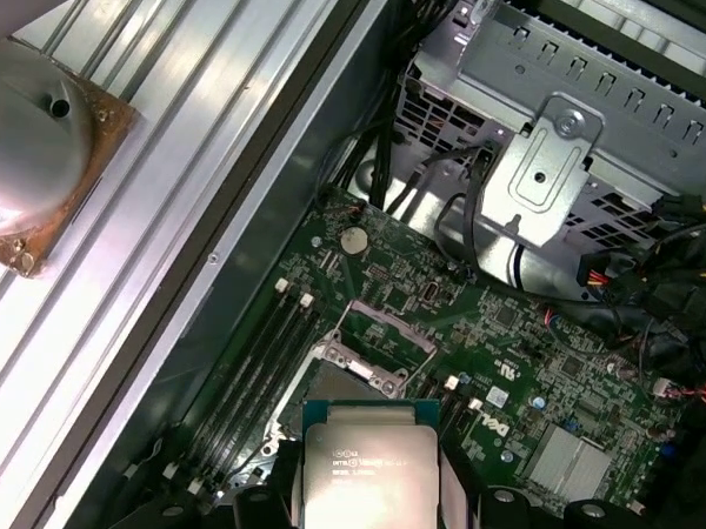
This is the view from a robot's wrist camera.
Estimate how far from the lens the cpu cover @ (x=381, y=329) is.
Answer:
33.8 centimeters
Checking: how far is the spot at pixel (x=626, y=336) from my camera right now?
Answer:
33.4 centimeters
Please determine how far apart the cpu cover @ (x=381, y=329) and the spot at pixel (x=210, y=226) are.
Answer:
17.8 centimeters
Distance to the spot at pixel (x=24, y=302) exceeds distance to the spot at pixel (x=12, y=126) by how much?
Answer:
6.3 centimeters
